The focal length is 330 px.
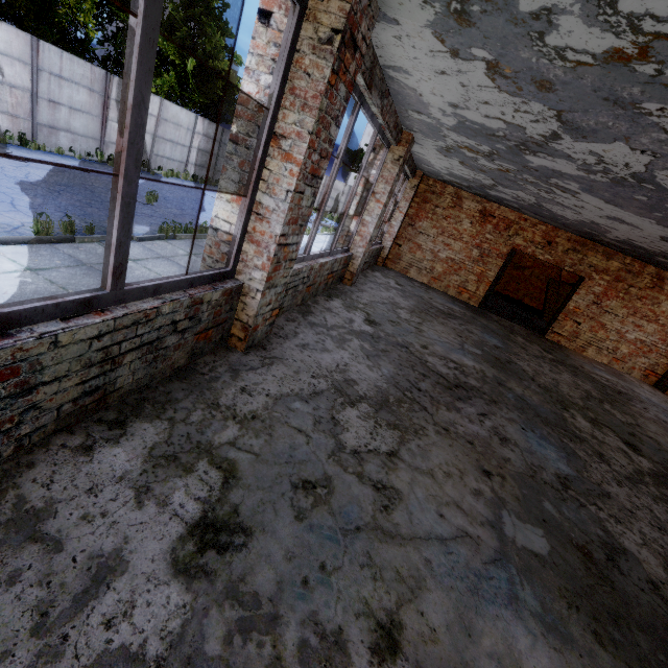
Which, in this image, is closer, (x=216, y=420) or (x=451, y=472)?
(x=216, y=420)

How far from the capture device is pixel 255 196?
9.61 ft

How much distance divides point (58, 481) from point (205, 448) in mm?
756

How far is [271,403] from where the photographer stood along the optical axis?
9.53 ft

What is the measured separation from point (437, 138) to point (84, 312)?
20.4 ft

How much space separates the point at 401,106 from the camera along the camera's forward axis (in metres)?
5.07

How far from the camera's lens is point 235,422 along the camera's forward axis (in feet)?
8.36

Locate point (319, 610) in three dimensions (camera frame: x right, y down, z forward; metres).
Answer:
(-0.07, 1.36, 1.64)

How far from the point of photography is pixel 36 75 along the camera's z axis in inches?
500

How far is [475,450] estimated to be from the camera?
3.46m

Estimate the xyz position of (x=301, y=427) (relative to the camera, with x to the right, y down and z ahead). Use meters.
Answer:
(-0.27, 0.78, 2.77)

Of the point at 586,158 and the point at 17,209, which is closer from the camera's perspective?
the point at 586,158

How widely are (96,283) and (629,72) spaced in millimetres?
7340

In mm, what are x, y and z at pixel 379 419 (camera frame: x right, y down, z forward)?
(450, 843, 3309)

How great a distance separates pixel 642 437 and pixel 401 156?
6.69 meters

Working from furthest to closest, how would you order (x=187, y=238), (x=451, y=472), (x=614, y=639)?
(x=187, y=238) > (x=451, y=472) > (x=614, y=639)

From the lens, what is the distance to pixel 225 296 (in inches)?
119

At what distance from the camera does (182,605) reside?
57.5 inches

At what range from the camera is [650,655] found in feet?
6.89

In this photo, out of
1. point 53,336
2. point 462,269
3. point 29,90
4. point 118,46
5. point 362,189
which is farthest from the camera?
point 118,46

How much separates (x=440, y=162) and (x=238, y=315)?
6935 mm

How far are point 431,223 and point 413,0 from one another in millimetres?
9394

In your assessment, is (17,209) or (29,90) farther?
(29,90)
